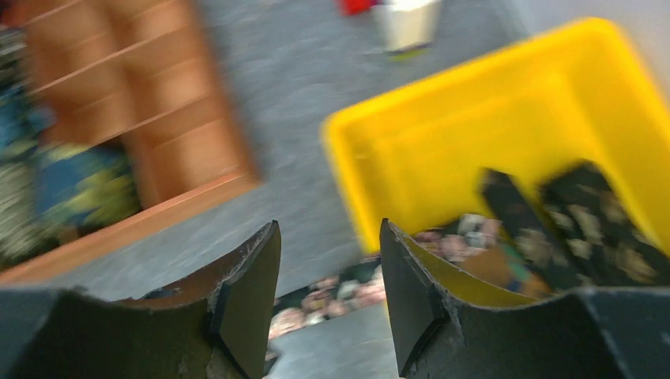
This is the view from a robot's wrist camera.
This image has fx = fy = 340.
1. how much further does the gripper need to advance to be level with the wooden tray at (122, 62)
0.245 m
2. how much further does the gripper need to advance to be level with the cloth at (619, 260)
0.045 m
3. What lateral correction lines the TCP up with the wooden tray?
left: 0.219 m
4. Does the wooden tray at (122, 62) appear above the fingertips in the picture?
yes
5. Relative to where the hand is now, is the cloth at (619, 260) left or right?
right
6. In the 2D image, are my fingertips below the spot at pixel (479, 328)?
no
